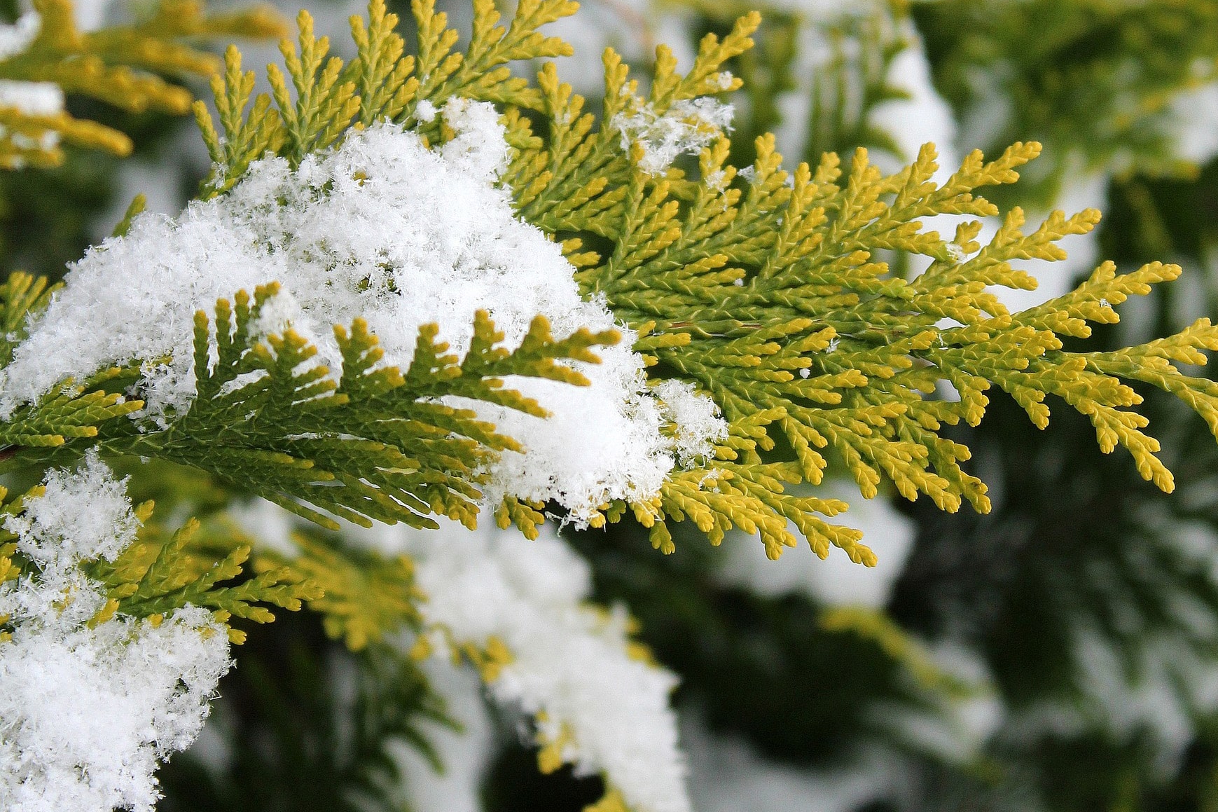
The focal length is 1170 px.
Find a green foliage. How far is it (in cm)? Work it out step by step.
Location: (350, 418)
Edges: (17, 418), (581, 380)
Size in pixels = sqrt((581 - 17)^2 + (418 - 380)^2) = 565 px
Actual size ≈ 7.5 cm
Depth = focal length * actual size / size in pixels = 1170 * 7.5 / 565 = 15.5 cm
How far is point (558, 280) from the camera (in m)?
0.167
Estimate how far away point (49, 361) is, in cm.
16.0
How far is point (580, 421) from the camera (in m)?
0.157
